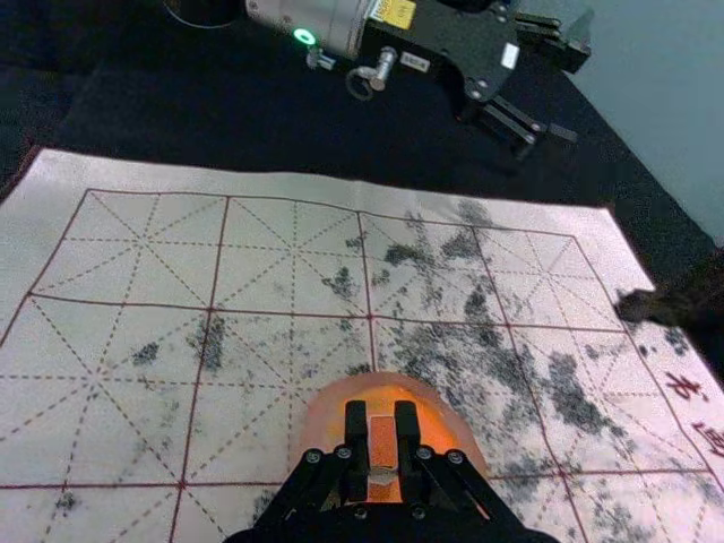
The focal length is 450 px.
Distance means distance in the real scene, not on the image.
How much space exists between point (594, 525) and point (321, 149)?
0.333 m

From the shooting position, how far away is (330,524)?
0.337 ft

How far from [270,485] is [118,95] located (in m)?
0.363

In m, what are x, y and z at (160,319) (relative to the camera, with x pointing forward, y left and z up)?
(0.258, 0.116, -0.028)

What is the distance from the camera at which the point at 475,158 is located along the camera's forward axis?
443mm

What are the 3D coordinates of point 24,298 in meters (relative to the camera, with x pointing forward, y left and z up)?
(0.250, 0.190, -0.015)

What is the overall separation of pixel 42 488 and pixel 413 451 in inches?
6.60

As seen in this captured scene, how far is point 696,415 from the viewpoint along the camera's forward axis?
0.291 meters

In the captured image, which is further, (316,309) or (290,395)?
(316,309)

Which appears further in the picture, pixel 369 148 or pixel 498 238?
pixel 369 148

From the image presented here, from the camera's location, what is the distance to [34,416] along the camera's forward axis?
0.212 m

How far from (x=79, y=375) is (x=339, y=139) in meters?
0.286

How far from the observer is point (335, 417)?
22.6cm

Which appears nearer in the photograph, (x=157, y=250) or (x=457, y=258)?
(x=157, y=250)

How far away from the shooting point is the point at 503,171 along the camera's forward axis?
43.9 cm

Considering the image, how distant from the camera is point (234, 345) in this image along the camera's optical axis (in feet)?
0.843

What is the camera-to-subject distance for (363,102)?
1.543 feet
